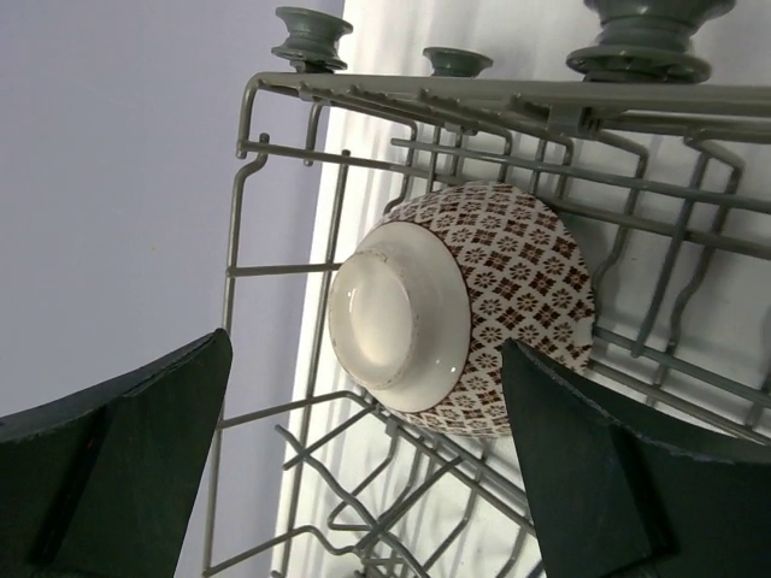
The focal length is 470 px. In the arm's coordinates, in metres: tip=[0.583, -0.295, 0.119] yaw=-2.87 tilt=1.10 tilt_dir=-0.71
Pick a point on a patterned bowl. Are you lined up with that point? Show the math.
Patterned bowl: pixel (472, 265)
Spot straight below the gripper: (418, 340)
Gap right in the picture ≈ 0.011 m
Gap up in the picture ≈ 0.026 m
Picture right, in the arm's axes = (cos(yaw), sin(yaw)) = (cos(-2.87), sin(-2.87)) = (-0.963, -0.268)
Picture up, in the arm's axes = (-sin(yaw), cos(yaw)) = (0.268, -0.963)
Move = gap right × picture right + gap up × picture up = 0.011 × (-0.963, -0.268) + 0.026 × (0.268, -0.963) = (-0.004, -0.028) m
Goal = tip + move = (0.583, -0.295) + (-0.004, -0.028) = (0.579, -0.323) m
Distance to move = √((-0.004)² + (-0.028)²) = 0.028 m
Lined up (within 0.02 m)? 0.028 ≥ 0.02, so no
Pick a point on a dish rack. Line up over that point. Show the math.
Dish rack: pixel (622, 187)
Spot straight below the gripper: (418, 340)
Gap right in the picture ≈ 0.042 m
Gap up in the picture ≈ 0.056 m
Picture right, in the arm's axes = (cos(yaw), sin(yaw)) = (cos(-2.87), sin(-2.87)) = (-0.963, -0.268)
Picture up, in the arm's axes = (-sin(yaw), cos(yaw)) = (0.268, -0.963)
Move = gap right × picture right + gap up × picture up = 0.042 × (-0.963, -0.268) + 0.056 × (0.268, -0.963) = (-0.025, -0.065) m
Goal = tip + move = (0.583, -0.295) + (-0.025, -0.065) = (0.558, -0.360) m
Distance to move = √((-0.025)² + (-0.065)²) = 0.070 m
Lined up to begin with (within 0.02 m)? 0.070 ≥ 0.02, so no
